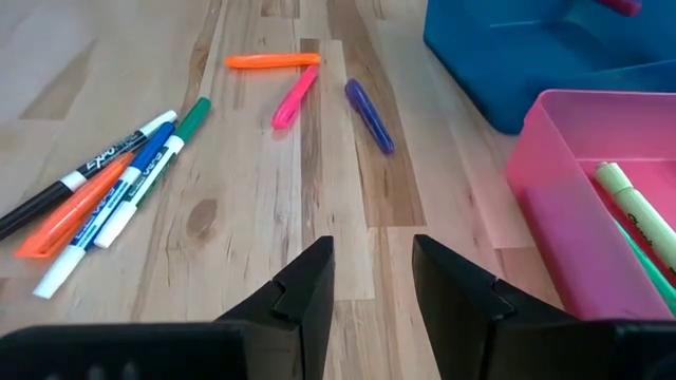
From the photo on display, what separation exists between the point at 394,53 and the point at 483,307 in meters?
0.347

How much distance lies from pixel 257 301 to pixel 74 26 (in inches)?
15.96

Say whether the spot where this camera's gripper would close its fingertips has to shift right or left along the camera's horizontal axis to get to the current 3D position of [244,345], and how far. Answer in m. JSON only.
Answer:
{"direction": "left", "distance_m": 0.021}

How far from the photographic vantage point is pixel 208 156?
25.7 cm

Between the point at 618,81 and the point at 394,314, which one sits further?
the point at 618,81

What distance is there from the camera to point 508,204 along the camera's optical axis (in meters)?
0.262

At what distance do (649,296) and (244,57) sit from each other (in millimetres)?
331

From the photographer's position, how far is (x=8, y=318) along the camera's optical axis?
0.588 feet

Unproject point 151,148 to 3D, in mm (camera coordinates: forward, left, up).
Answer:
(242, 138, 29)

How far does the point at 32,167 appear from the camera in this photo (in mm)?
234

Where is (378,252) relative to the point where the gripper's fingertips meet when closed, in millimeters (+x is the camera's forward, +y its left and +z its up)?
(117, -12, -23)

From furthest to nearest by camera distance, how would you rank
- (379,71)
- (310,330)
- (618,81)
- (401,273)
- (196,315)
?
(379,71), (618,81), (401,273), (196,315), (310,330)

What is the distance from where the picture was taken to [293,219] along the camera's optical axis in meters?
0.233

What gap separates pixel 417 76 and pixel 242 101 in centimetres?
17.4

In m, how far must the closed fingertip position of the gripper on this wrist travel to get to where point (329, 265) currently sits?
0.026

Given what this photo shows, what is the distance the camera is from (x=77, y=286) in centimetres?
19.2

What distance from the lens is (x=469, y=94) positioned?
33.3cm

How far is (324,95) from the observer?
1.024 ft

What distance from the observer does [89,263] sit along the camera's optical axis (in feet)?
0.657

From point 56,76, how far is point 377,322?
0.329 metres

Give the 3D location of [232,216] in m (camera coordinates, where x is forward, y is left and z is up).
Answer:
(0.229, 0.075, -0.018)

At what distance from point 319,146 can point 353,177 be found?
0.132 feet

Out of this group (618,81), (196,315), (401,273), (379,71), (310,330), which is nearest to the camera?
(310,330)

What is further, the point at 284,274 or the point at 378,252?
the point at 378,252

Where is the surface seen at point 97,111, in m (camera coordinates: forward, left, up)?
(0.271, 0.198, 0.063)

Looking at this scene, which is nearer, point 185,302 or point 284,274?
point 284,274

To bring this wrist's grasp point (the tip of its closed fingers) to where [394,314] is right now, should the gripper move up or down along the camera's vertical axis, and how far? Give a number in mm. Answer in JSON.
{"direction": "down", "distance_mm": 56}
